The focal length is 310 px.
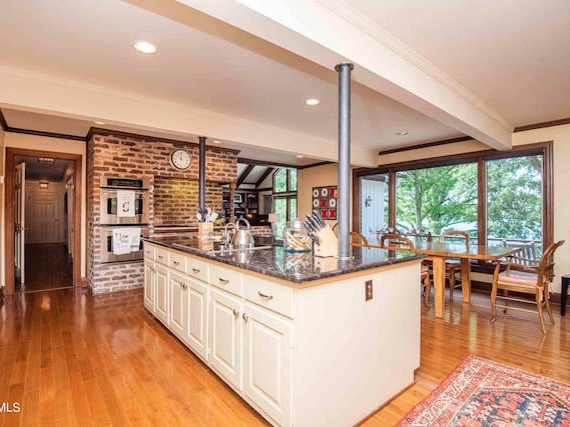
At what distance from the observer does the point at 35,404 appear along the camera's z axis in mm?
1846

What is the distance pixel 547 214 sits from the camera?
422 centimetres

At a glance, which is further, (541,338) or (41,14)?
(541,338)

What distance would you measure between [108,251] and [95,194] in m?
0.83

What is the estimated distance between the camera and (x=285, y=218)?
969 cm

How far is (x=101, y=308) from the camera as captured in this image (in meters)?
3.69

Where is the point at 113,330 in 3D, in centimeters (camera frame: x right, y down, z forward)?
(-167, 114, 300)

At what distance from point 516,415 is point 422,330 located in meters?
1.29

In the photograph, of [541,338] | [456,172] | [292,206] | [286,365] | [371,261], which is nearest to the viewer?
[286,365]

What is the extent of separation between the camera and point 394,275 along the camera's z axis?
6.53ft

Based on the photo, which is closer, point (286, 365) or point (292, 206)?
point (286, 365)

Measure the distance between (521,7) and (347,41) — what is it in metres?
1.08

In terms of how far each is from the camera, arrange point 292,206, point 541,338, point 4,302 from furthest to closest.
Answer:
point 292,206 → point 4,302 → point 541,338

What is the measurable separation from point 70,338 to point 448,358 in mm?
3288

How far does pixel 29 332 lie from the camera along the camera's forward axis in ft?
9.62

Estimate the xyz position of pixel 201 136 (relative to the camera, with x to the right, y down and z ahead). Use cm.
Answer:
(-103, -95, 380)

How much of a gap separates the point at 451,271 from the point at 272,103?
3120mm

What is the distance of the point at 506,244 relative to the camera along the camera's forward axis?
15.3 ft

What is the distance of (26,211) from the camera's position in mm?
10056

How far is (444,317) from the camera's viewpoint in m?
3.50

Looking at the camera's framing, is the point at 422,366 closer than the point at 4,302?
Yes

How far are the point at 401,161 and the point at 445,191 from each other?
1.00 metres

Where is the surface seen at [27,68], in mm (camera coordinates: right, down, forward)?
(-2230, -1258, 2656)
